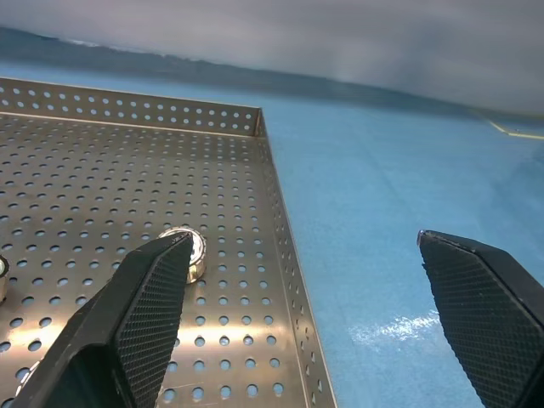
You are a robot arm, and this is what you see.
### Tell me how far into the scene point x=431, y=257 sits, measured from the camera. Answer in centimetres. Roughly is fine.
Depth: 10 cm.

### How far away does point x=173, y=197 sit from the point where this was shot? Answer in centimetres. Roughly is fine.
32 cm.

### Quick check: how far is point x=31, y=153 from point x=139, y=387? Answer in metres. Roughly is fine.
Around 0.36 m, point to point.

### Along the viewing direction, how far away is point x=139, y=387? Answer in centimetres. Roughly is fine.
Somewhere near 7 cm.

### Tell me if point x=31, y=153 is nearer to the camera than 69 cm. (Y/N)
Y.

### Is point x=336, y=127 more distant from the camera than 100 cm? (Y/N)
N.

